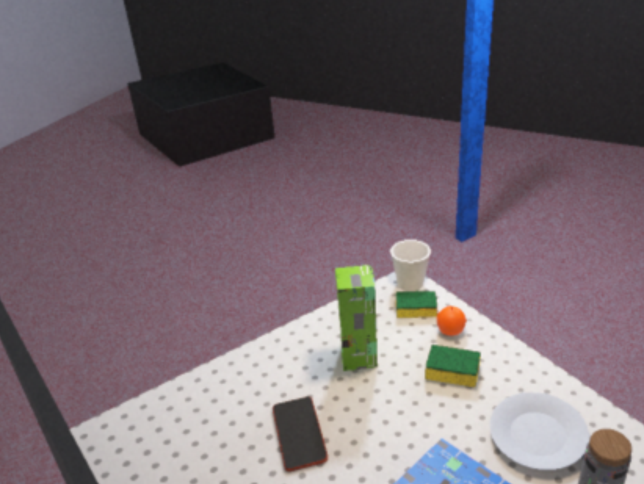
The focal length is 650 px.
the sponge seen at (x=453, y=365) distance from lens (inches) ... 48.0
the surface at (x=249, y=384) distance from lens (inches) ... 50.5
the phone seen at (x=300, y=434) distance from lens (inches) ... 45.5
the surface at (x=441, y=412) distance from lens (inches) ... 46.2
the cup seen at (x=411, y=271) distance from lens (inches) ... 56.8
the plate seen at (x=539, y=431) distance from lens (inches) ... 43.6
the surface at (x=354, y=318) distance from viewpoint (inches) ... 47.9
the surface at (x=322, y=436) depth from viewpoint (inches) ... 45.2
